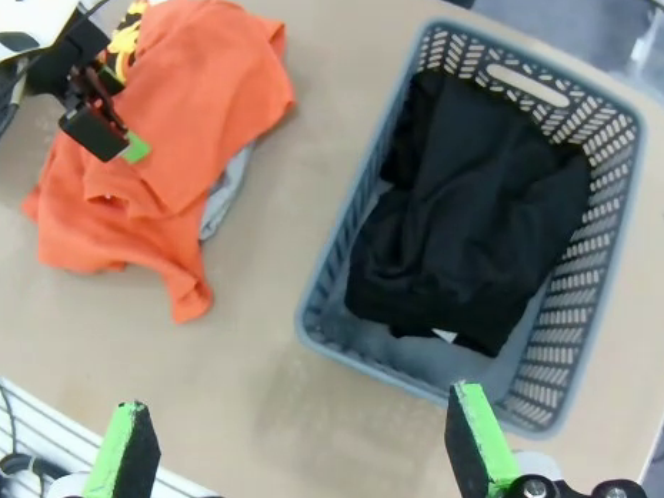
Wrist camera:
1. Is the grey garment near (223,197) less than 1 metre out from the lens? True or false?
true
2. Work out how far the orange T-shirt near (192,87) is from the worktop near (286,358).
approx 0.275 metres
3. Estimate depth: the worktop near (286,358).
The depth is 0.491 metres.
